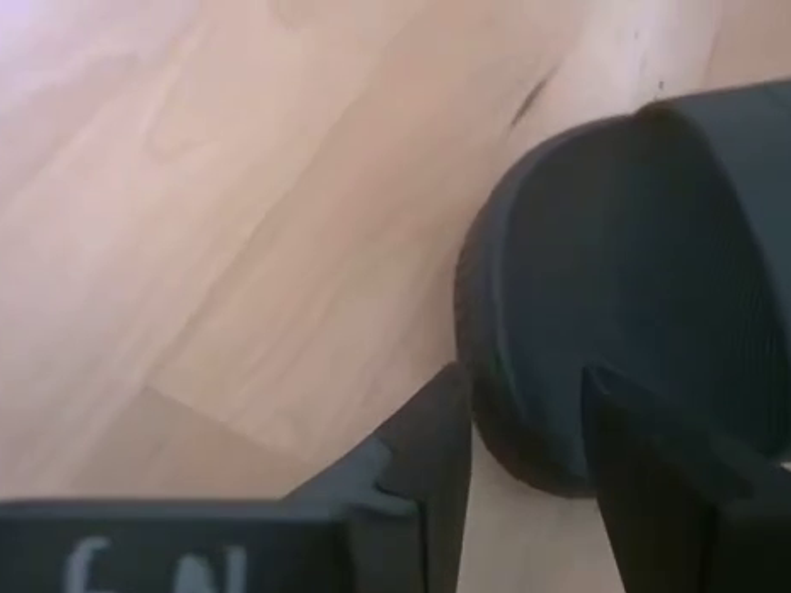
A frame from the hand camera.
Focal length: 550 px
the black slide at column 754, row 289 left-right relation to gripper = Right.
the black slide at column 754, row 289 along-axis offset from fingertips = 0.7 centimetres.
